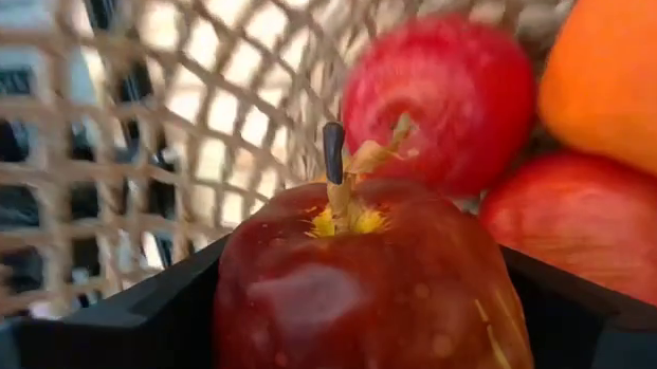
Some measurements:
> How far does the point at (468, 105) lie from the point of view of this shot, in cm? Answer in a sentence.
It's about 11.6 centimetres away.
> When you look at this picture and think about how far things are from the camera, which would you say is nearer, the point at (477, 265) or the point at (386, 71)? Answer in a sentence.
It's the point at (477, 265).
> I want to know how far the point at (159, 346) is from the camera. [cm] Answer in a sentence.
The camera is 6.1 centimetres from the point at (159, 346).
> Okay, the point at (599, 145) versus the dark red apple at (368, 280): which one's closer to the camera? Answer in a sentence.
The closer one is the dark red apple at (368, 280).
